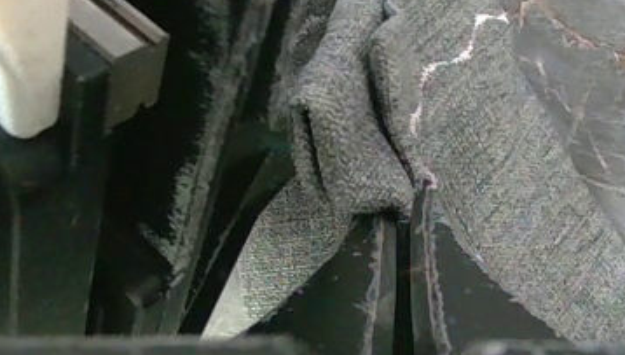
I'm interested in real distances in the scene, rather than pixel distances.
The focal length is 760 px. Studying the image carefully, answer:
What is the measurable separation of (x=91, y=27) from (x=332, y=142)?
0.059 metres

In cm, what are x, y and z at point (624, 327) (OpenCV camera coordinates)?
(7.4, 3.6, 17.3)

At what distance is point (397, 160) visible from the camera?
0.459 feet

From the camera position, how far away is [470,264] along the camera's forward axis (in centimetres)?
10.2

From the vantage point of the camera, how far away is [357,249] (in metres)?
0.110

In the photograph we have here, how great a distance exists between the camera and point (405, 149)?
14.0 cm

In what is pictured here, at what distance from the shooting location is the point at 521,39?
194 mm

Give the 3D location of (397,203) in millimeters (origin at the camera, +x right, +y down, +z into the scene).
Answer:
(15, 4, 132)

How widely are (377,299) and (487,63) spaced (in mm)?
91

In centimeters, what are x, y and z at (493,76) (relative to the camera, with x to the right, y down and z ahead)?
(4.1, -2.3, 16.7)

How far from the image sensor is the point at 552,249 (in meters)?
0.171

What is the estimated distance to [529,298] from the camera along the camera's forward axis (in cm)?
16.8

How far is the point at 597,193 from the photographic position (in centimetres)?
18.5

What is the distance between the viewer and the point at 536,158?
17.1cm

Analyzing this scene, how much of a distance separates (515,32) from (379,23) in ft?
0.201
